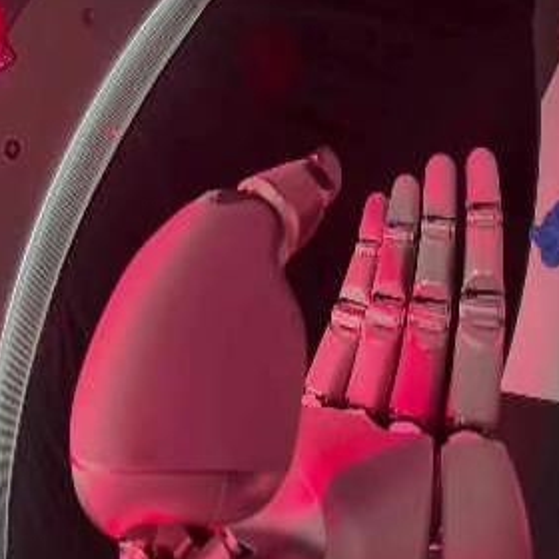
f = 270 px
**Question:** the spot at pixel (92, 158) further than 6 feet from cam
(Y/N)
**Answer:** N.

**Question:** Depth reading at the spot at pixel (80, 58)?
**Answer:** Roughly 3.5 feet.

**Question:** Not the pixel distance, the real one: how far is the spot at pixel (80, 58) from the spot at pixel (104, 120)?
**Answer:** Roughly 1.1 feet.

